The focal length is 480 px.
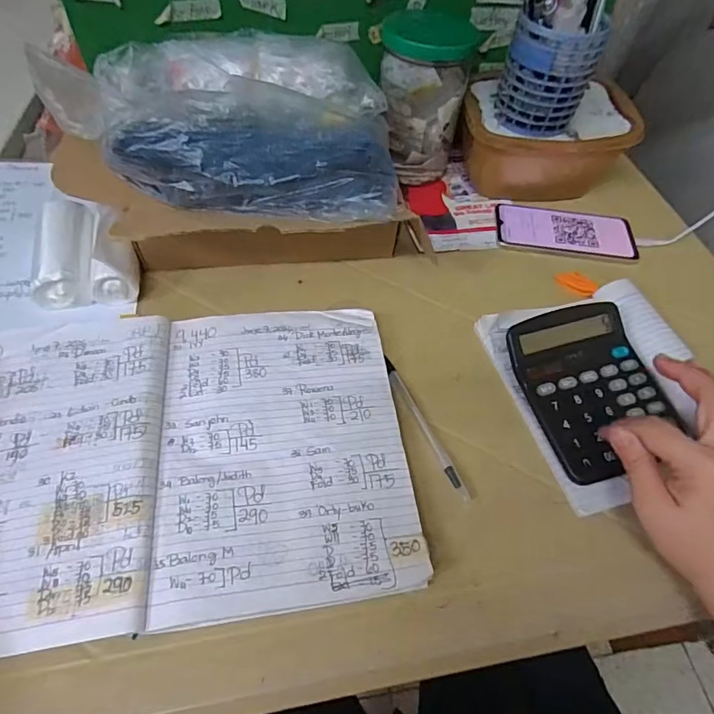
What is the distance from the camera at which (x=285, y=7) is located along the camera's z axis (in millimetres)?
503

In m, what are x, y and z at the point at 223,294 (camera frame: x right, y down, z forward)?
(-0.137, -0.064, 0.492)

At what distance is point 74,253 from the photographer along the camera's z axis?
438mm

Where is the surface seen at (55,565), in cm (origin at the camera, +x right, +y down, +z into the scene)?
(-19.7, 13.6, 31.2)

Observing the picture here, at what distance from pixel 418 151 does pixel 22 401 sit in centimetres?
47.3

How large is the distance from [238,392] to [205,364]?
4.1 cm

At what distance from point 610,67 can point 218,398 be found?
4.916ft

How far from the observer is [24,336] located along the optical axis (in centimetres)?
40.7

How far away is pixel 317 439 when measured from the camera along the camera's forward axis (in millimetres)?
378

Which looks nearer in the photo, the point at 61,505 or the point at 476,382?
the point at 61,505

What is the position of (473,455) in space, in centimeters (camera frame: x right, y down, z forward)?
(9.5, 8.1, 39.1)

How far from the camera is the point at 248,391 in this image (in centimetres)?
39.7

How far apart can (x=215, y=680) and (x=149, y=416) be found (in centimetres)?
18.6

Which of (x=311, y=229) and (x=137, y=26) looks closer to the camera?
(x=311, y=229)

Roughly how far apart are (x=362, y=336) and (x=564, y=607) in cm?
26.0

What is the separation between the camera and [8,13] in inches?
56.33

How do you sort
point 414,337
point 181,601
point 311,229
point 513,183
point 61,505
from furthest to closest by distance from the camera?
point 513,183
point 414,337
point 311,229
point 61,505
point 181,601

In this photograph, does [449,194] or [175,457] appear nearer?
[175,457]

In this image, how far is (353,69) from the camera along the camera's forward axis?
0.456 meters

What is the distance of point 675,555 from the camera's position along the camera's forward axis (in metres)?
0.314

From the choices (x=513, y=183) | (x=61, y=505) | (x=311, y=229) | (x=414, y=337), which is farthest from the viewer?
(x=513, y=183)

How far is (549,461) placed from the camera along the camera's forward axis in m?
0.393

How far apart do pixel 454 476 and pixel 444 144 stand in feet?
1.286
